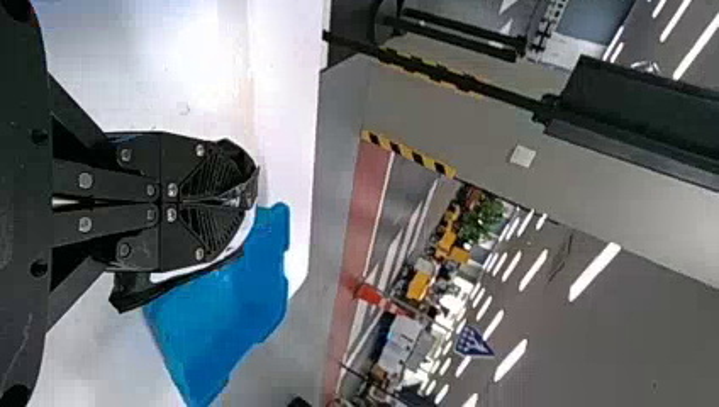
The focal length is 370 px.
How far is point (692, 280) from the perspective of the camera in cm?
283.8

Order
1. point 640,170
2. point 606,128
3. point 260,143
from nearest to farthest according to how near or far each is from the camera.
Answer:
point 260,143, point 606,128, point 640,170

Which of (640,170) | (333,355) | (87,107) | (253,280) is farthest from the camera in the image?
(333,355)

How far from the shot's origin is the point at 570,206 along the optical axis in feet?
7.71

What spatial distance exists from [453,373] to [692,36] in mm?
7058

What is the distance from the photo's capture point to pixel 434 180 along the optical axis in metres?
6.84

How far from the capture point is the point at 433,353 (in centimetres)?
820.4

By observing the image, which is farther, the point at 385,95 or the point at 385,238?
the point at 385,238

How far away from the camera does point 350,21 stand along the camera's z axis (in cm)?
209.3

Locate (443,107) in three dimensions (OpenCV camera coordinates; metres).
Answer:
(0.553, -0.627, 2.432)

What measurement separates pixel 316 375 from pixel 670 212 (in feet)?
15.13

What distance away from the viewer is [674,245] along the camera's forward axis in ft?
7.08

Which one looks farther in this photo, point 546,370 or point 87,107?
point 546,370

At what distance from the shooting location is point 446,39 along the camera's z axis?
218.9 cm

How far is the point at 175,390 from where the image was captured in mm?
639

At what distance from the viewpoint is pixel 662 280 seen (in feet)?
10.40

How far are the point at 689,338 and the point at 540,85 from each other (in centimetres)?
210.8

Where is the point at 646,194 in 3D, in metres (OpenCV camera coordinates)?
(1.647, -0.046, 2.086)

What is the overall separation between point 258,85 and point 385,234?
4790 mm

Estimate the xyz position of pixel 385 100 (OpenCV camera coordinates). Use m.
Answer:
(0.185, -0.725, 2.624)

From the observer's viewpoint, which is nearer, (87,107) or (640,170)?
(87,107)

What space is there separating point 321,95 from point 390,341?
22.523 ft

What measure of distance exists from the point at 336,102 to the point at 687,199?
6.805 feet
